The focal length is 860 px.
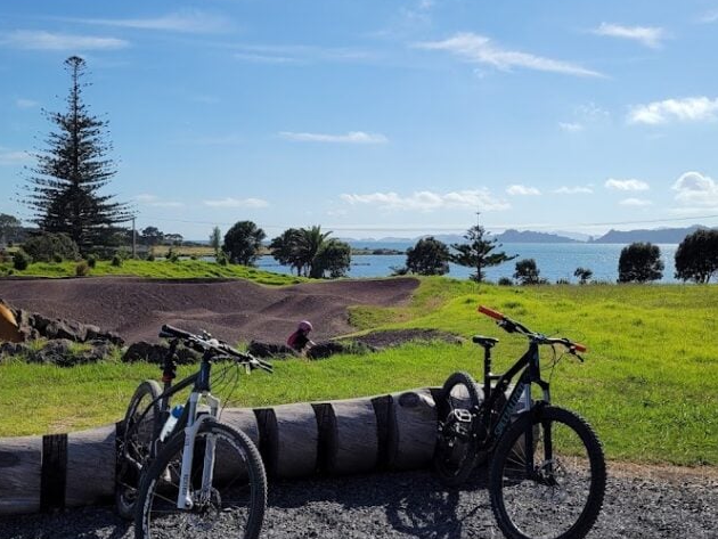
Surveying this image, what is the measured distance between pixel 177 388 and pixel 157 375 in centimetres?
560

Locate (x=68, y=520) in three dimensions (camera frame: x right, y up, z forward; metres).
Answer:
(-1.64, -1.42, 4.99)

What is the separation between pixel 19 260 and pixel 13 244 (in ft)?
22.9

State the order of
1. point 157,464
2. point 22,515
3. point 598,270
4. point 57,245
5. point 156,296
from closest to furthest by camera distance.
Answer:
1. point 157,464
2. point 22,515
3. point 156,296
4. point 57,245
5. point 598,270

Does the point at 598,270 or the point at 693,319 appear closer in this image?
the point at 693,319

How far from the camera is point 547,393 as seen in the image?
4.80 metres

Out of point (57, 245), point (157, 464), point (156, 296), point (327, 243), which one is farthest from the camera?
point (327, 243)

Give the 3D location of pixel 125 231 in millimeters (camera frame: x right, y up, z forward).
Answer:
(-13990, 2246, 52906)

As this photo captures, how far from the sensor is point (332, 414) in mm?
5776

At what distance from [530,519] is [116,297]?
17.4 m

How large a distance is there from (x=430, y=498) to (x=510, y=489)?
712mm

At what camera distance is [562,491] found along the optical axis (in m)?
4.99

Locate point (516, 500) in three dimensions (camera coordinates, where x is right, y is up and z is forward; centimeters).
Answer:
(90, -132, 487)

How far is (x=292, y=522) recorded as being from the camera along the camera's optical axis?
4923 millimetres

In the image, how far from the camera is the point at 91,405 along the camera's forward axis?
8.30 m

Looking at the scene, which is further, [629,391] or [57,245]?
[57,245]

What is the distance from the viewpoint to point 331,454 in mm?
5707

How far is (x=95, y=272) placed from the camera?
28.3 m

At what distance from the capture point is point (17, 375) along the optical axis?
10409 mm

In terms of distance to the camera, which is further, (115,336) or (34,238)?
(34,238)

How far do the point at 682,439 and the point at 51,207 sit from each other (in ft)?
155

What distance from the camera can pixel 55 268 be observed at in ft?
93.3

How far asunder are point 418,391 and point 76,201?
46985 millimetres
